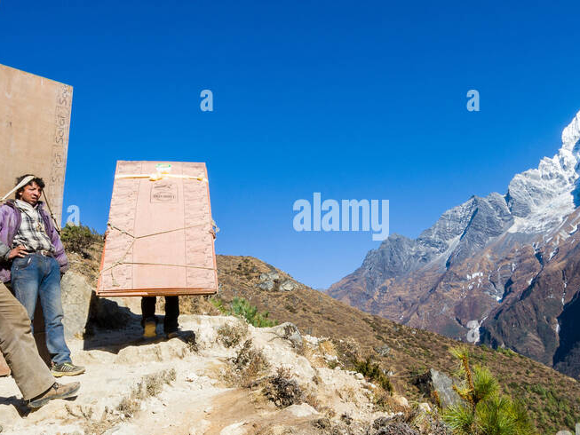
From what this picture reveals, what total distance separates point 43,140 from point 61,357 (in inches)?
123

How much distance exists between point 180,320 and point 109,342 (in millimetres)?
1373

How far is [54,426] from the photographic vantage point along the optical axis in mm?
4536

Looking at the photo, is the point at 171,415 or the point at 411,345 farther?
the point at 411,345

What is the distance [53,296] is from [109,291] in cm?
121

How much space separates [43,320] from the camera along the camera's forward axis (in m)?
6.81

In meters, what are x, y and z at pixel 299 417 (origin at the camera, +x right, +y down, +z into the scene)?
(0.10, 1.78, 4.23)

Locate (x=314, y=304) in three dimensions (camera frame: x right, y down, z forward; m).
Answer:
(1.74, 5.80, 31.61)

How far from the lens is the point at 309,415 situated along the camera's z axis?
428 centimetres

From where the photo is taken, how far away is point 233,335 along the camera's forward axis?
324 inches

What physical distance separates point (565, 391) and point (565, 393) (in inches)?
18.9

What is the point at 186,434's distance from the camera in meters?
4.66

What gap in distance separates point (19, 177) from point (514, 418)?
21.6ft

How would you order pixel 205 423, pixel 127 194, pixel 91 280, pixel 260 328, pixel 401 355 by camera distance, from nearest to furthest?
pixel 205 423 → pixel 127 194 → pixel 260 328 → pixel 91 280 → pixel 401 355

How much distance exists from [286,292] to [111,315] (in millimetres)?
23111

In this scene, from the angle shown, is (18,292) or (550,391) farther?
(550,391)

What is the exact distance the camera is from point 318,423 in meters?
3.74

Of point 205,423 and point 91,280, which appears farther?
point 91,280

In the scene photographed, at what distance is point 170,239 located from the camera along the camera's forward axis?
318 inches

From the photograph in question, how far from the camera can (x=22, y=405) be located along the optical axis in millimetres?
5060

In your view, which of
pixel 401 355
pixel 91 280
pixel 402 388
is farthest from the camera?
pixel 401 355

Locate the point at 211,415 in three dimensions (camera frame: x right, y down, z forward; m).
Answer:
(-0.78, 2.05, 4.98)

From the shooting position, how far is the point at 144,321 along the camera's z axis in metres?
8.33
